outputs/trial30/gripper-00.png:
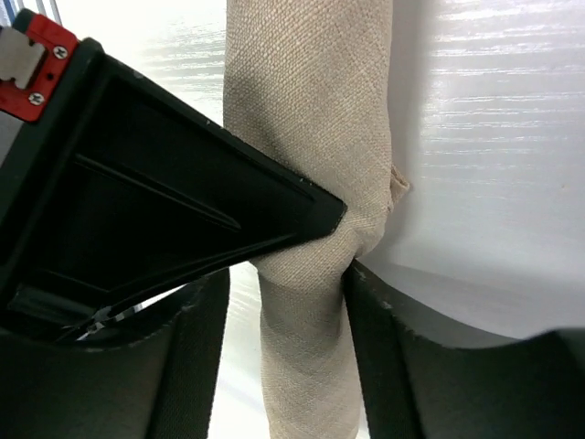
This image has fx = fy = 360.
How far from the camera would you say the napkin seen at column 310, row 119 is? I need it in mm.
110

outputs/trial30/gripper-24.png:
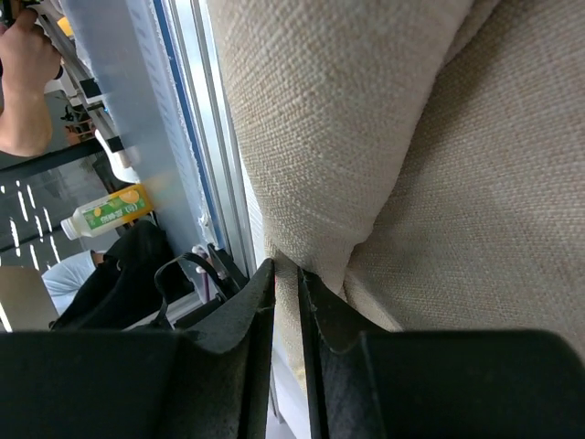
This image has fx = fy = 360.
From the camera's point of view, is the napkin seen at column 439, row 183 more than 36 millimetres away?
Yes.

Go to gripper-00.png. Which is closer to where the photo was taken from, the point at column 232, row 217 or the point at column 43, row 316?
point at column 43, row 316

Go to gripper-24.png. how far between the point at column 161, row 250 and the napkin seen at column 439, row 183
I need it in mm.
738

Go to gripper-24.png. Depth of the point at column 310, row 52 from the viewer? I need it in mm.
64

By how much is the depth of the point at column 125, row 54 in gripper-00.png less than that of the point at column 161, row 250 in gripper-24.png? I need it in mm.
555

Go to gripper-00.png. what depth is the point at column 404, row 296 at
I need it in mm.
106

